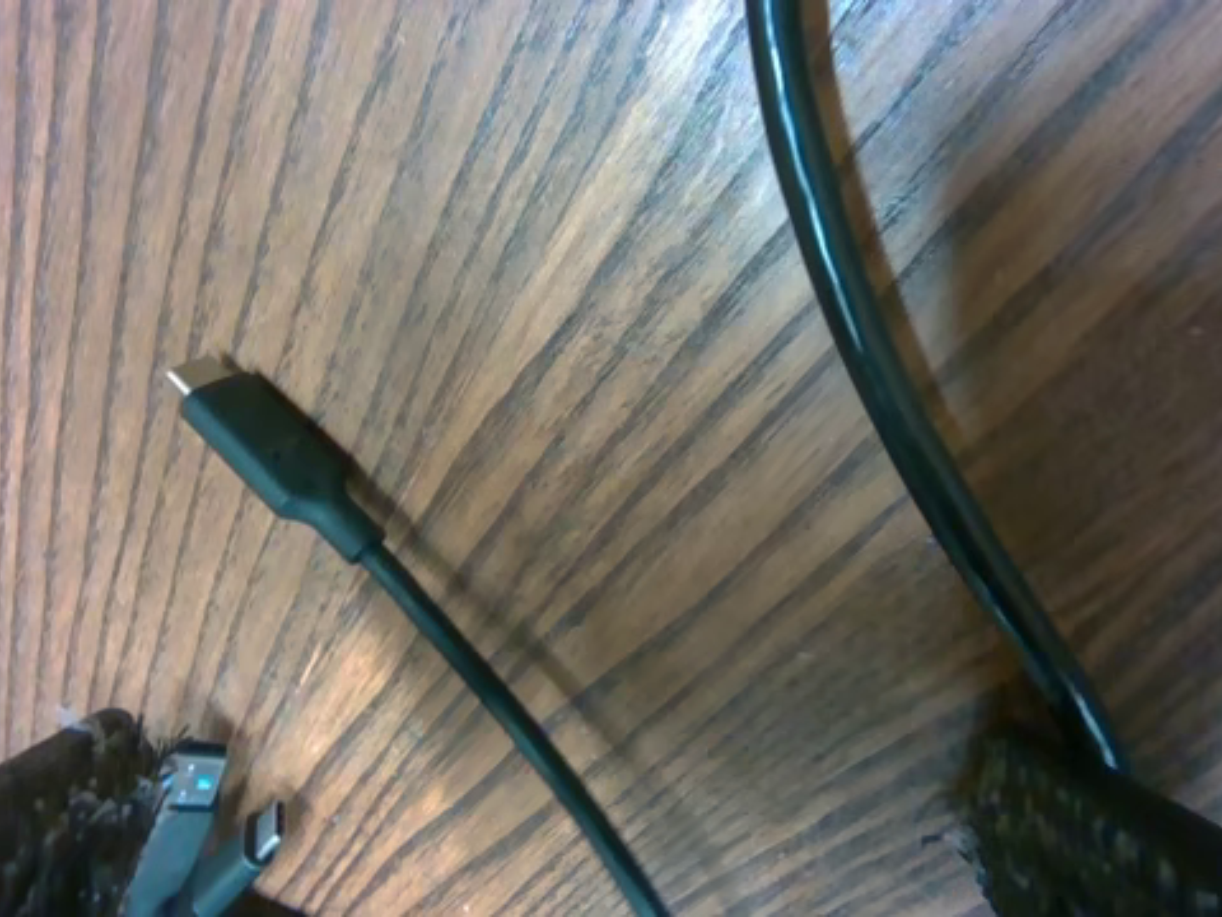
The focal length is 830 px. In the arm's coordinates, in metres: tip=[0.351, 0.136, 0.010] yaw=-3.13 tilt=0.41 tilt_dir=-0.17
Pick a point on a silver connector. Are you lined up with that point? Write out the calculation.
Silver connector: at (204, 370)
Going straight down, the gripper lands at: (640, 658)
Gap right in the image ≈ -0.072 m
Gap up in the image ≈ 0.033 m
Image right, in the arm's axes = (cos(yaw), sin(yaw)) = (cos(-3.13), sin(-3.13)) = (-1.000, -0.012)
Image up, in the arm's axes = (-sin(yaw), cos(yaw)) = (0.012, -1.000)
Move = gap right × image right + gap up × image up = -0.072 × (-1.000, -0.012) + 0.033 × (0.012, -1.000) = (0.072, -0.032) m
Target = tip + move = (0.351, 0.136) + (0.072, -0.032) = (0.423, 0.104) m
Length of the move = √(0.072² + (-0.032)²) = 0.079 m
Lined up (within 0.02 m)? 0.079 ≥ 0.02, so no
